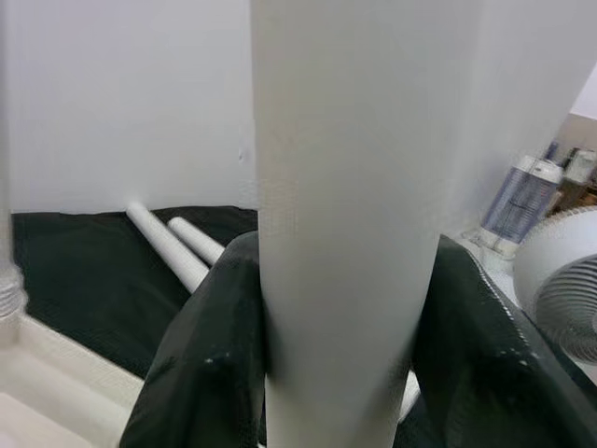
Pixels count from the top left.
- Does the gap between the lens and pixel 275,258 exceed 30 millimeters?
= Yes.
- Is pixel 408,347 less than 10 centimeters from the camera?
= Yes.
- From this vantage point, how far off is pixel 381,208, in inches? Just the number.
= 2.2
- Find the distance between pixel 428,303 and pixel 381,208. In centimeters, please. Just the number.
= 2.3
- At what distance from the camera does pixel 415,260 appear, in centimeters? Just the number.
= 6.1
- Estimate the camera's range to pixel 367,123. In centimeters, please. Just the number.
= 5.4
